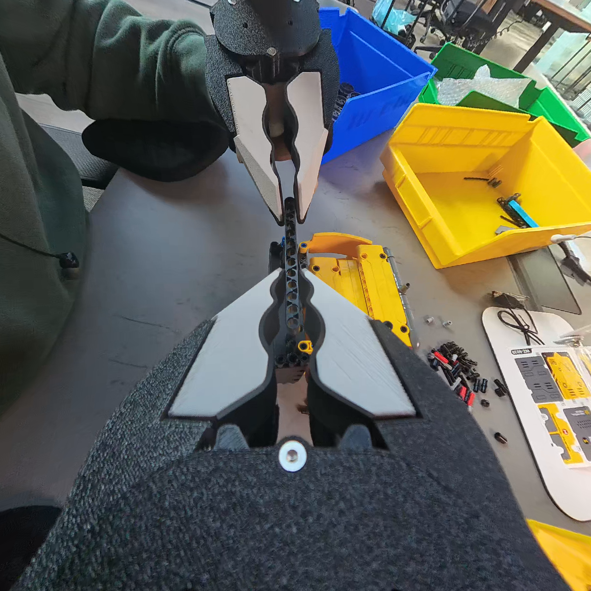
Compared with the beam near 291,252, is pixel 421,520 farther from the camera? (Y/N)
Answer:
N
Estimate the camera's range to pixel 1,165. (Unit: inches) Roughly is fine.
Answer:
It's about 6 in away.
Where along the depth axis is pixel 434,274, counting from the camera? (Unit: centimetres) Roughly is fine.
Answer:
About 35 cm.
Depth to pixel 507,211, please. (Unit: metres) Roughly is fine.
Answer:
0.46 m.
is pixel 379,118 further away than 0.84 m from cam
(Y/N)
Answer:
N
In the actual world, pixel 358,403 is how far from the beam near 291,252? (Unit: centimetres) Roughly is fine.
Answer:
Somewhere around 11 cm.
